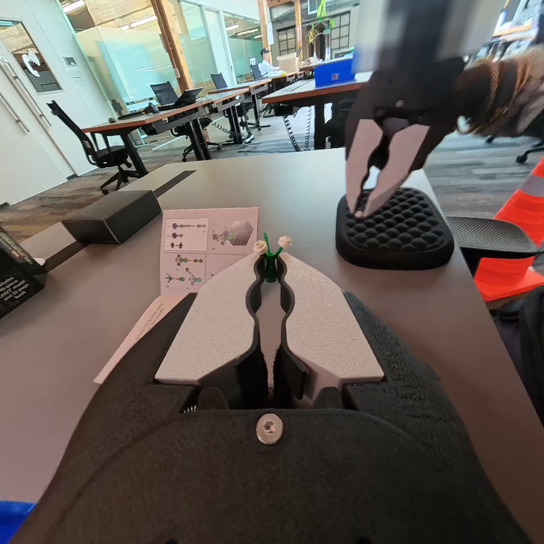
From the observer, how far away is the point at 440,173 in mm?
1994

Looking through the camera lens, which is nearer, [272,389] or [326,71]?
[272,389]

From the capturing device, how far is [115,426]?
5.4cm

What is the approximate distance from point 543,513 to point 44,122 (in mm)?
5705

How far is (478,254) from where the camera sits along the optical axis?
1.165 ft

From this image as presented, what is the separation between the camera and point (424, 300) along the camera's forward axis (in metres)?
0.213

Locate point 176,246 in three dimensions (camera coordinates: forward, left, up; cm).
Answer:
(26.2, 11.0, 2.9)

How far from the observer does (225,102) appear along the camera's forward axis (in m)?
3.164

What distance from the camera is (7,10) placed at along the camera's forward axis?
10.446 ft

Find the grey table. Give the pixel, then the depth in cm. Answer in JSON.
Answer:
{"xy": [118, 309], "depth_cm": 26.9}

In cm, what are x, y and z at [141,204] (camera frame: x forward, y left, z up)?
(42.3, 24.2, 12.4)

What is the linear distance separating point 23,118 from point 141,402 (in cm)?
549.4

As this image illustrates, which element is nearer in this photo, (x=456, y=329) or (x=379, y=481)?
(x=379, y=481)

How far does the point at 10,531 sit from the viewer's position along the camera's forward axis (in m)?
0.089

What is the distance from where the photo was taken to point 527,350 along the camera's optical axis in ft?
0.562

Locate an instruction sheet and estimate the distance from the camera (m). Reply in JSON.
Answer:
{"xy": [206, 244], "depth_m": 0.252}

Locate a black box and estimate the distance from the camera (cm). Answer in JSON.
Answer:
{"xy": [112, 218], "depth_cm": 37.2}

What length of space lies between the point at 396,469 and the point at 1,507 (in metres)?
0.140

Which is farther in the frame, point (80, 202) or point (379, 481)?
point (80, 202)

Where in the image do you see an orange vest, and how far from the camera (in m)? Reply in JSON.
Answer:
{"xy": [504, 278], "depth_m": 0.999}

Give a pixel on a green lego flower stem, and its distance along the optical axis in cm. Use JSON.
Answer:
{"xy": [269, 265], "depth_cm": 12.8}

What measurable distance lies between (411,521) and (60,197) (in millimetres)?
4632
